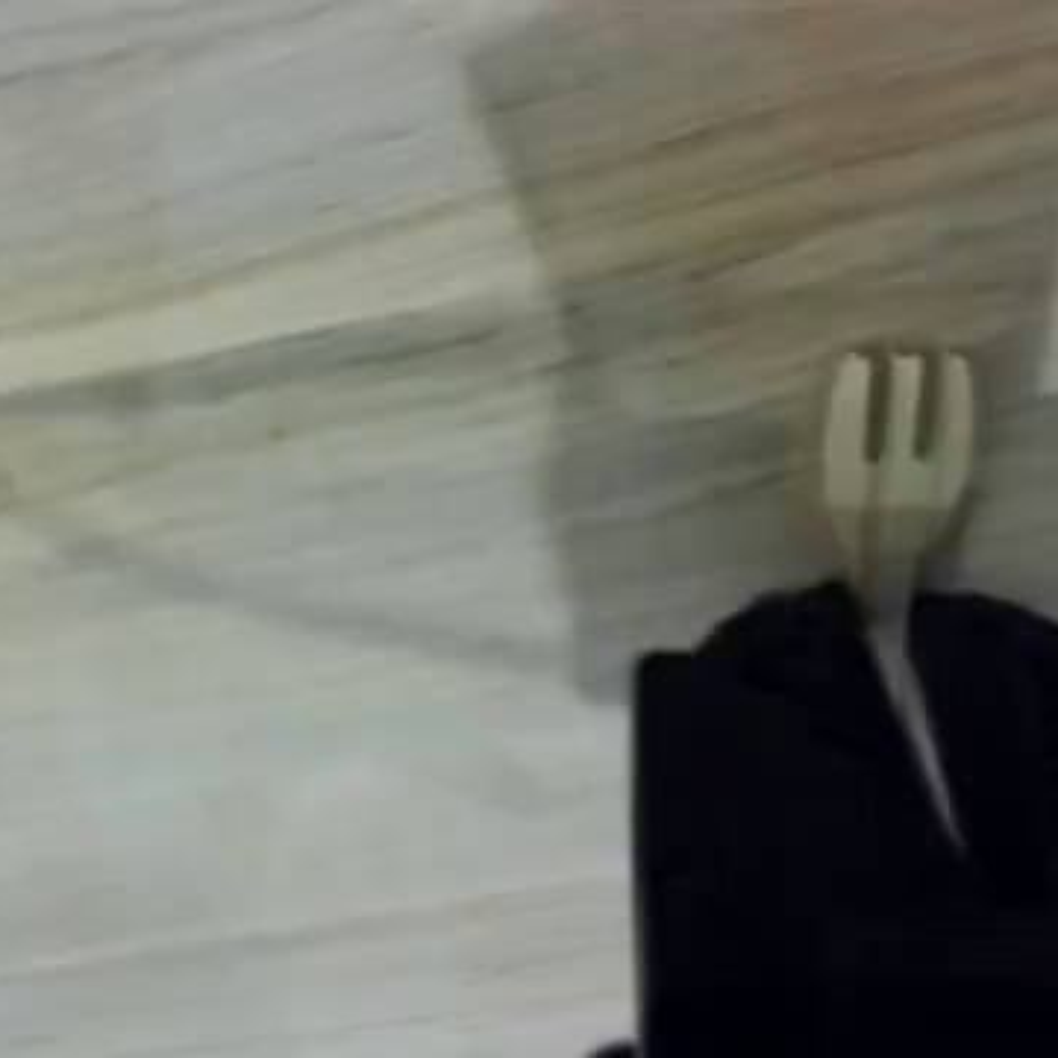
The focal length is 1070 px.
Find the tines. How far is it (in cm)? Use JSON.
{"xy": [897, 445], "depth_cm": 18.7}
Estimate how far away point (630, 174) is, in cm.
16.6
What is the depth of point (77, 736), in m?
0.221
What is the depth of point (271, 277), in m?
0.173
